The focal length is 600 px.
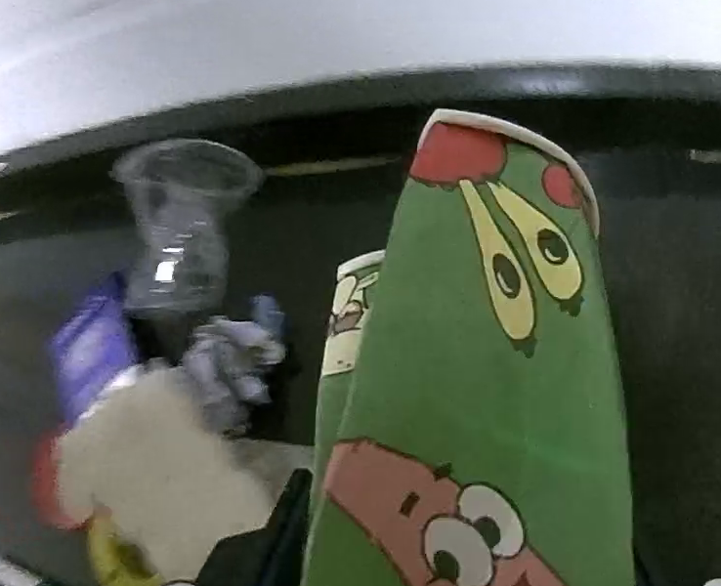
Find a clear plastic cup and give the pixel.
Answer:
(183, 232)

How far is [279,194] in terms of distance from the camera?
0.953 ft

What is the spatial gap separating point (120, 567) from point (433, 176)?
0.206 m

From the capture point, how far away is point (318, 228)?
0.275 meters

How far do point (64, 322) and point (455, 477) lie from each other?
0.282 meters

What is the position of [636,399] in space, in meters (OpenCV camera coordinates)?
(0.101, 0.039, 0.203)

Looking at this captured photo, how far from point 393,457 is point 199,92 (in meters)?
0.241

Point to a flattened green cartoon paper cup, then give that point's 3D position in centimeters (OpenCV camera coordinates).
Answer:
(477, 456), at (1.7, 2.5, 8.8)

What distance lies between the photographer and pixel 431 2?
21.5 centimetres

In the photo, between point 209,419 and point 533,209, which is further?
point 209,419

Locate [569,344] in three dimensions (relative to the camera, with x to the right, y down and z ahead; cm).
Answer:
(3.5, 0.8, 9.7)

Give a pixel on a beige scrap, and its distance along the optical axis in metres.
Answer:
[153,465], 0.193 metres

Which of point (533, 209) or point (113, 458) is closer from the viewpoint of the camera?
point (533, 209)

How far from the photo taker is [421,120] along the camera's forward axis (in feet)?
0.837

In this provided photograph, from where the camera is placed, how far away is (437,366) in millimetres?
94

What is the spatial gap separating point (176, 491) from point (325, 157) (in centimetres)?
16.9

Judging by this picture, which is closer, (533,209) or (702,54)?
(533,209)

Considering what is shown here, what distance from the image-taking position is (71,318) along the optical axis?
0.279m

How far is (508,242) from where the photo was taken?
4.14 inches

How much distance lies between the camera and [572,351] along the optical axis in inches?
3.79
